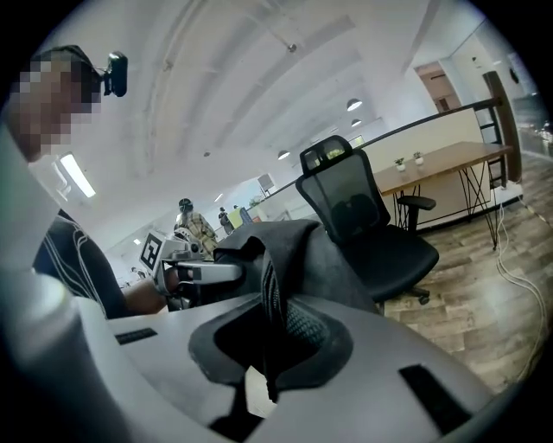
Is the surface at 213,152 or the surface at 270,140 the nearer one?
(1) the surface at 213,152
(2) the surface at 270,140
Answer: 1
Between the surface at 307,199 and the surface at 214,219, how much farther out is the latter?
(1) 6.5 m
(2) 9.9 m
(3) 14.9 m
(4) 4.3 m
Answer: 4
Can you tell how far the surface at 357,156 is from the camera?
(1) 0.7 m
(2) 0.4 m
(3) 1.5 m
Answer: 1
